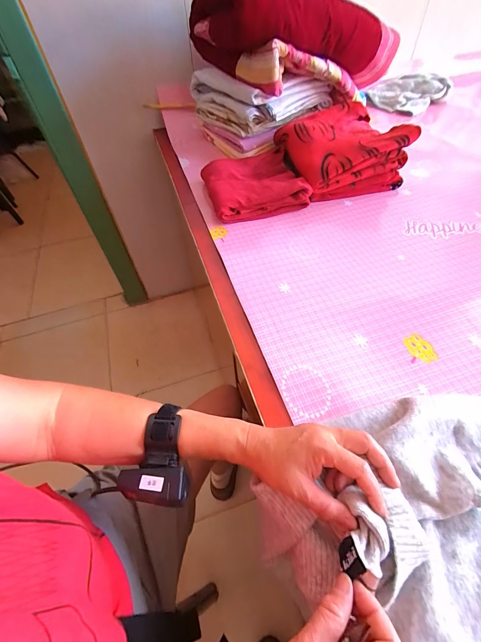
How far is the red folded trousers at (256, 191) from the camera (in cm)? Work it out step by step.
Edge pixels: (209, 198), (307, 182)
Actual span ≈ 22.7 cm
Apparent span = √((307 - 209)² + (198 - 182)²) = 99 px
Focal length ≈ 300 px
Depth = focal length × actual span / apparent span = 300 × 22.7 / 99 = 68.8 cm
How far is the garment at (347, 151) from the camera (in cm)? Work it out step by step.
Edge pixels: (282, 149), (421, 128)
Actual span ≈ 32.7 cm
Apparent span = √((421 - 282)² + (149 - 128)²) = 141 px
Depth = focal length × actual span / apparent span = 300 × 32.7 / 141 = 69.6 cm
